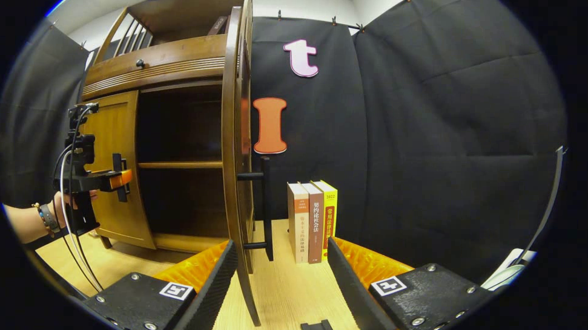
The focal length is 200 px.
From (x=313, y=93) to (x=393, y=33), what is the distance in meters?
0.66

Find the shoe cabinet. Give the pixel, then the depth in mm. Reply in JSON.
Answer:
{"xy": [161, 62], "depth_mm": 370}

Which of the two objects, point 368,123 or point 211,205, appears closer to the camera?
point 211,205

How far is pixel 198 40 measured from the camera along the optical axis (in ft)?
1.26

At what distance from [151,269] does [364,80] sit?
4.788 ft

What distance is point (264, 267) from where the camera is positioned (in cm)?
55.9

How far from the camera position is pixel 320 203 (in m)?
0.54

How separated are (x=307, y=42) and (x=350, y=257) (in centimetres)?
128.0

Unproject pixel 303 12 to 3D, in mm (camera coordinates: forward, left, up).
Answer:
(981, -100, 1242)

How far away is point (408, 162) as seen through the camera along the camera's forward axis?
2.701 ft

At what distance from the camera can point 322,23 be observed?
3.251 feet

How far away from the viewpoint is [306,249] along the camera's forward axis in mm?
579

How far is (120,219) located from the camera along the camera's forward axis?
399mm

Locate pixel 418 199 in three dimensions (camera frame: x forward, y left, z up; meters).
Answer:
(0.763, -0.584, -0.191)

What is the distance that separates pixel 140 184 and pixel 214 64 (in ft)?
1.39

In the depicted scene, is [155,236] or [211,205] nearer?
[155,236]

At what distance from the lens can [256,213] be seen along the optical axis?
100.1cm

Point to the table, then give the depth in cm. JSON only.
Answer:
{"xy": [283, 297], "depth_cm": 40.6}

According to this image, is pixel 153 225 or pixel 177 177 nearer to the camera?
pixel 153 225
